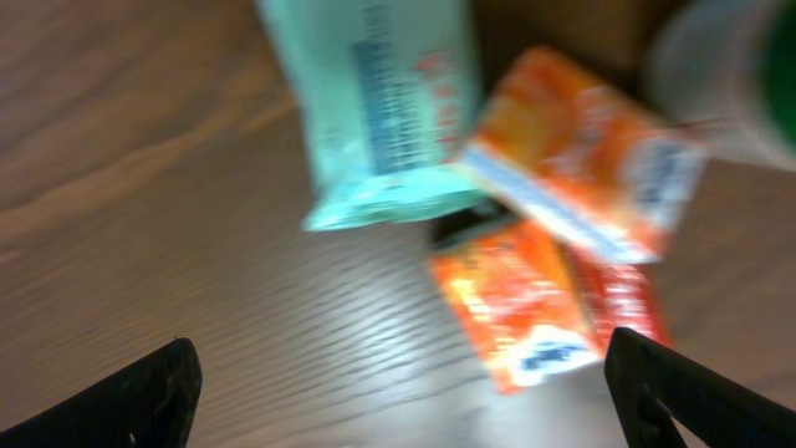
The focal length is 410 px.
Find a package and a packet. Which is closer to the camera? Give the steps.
Package: pixel (377, 56), depth ≈ 14.4 cm
Packet: pixel (540, 303), depth ≈ 16.6 cm
Comparison: 14.4 < 16.6
Closer: package
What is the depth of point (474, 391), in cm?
21.4
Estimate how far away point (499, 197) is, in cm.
15.5
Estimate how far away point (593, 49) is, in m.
0.17
